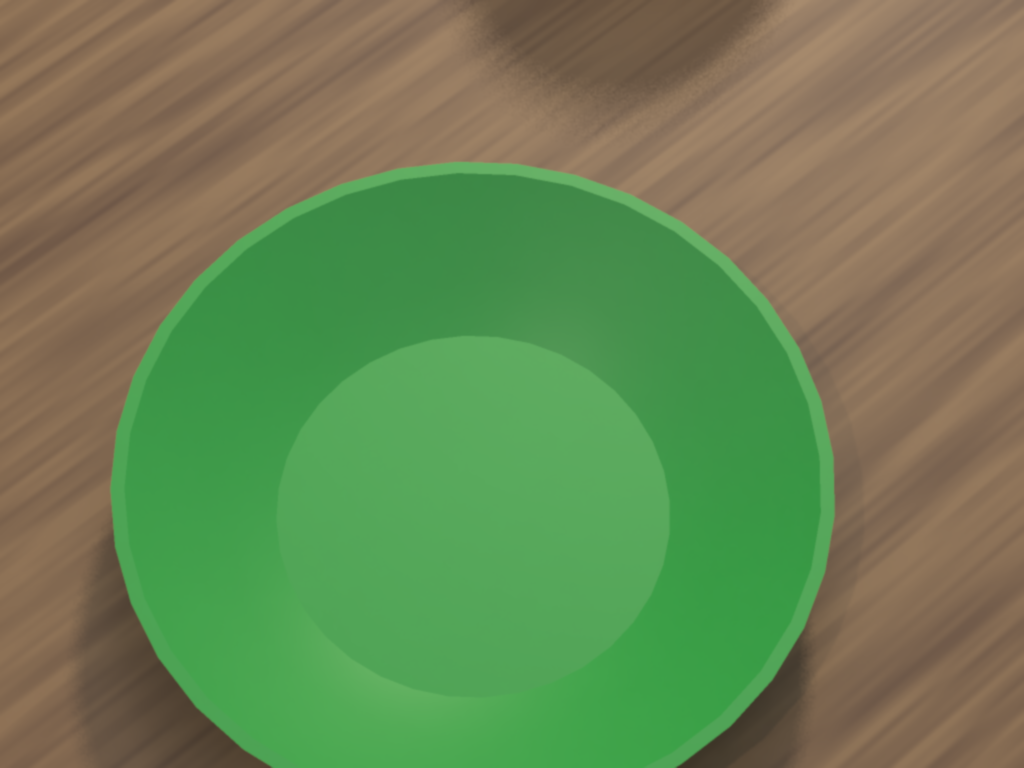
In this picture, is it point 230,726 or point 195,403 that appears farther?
point 195,403

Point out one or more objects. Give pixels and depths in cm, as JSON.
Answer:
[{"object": "plate", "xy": [472, 480], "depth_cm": 59.4}]

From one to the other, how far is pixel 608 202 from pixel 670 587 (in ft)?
0.295

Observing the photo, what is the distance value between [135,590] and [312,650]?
4.2 cm

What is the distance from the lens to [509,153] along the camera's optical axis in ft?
2.090

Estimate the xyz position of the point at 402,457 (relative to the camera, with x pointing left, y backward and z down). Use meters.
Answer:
(0.025, -0.597, 0.017)

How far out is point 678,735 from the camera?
0.549 meters

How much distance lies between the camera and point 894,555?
59.2 centimetres

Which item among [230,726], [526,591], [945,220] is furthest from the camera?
[945,220]

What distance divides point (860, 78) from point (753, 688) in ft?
0.566

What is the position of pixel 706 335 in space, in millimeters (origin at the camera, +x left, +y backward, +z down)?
(-44, -597, -11)

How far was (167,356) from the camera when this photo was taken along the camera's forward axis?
58.5cm

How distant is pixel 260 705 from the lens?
21.81 inches

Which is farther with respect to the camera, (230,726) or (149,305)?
(149,305)

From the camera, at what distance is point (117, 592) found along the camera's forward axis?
1.921 ft

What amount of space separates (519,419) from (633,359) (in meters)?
0.030

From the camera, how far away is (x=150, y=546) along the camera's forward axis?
56.7cm

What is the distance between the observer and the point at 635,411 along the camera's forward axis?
60.2 cm
